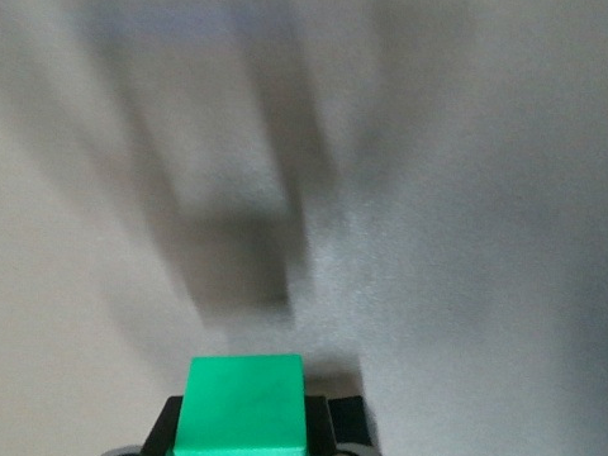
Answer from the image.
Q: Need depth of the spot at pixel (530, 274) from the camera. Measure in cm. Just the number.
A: 18.5
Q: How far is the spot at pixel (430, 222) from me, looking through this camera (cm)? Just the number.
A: 17.1
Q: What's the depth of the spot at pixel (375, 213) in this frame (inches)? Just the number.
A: 6.6
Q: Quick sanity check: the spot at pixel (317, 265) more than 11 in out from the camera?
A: no
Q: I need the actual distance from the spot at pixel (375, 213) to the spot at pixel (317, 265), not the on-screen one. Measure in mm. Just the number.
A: 29
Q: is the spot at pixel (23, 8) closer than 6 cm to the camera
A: no
